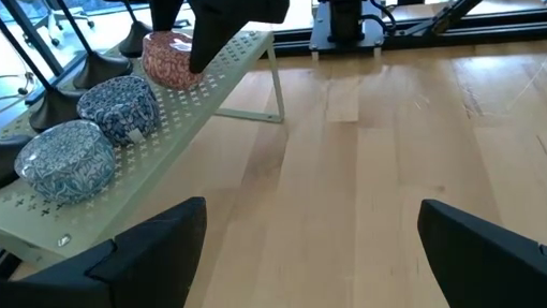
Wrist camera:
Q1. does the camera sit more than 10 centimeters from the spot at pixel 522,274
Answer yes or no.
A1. No.

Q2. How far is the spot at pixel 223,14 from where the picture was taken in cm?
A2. About 26.3 centimeters.

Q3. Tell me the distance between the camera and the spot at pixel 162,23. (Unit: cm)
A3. About 34.0 centimeters.

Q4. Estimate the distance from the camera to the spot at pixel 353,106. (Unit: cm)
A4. About 50.2 centimeters.

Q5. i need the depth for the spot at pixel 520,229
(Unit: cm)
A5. About 32.6 centimeters.

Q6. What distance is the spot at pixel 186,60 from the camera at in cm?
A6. About 32.1 centimeters.

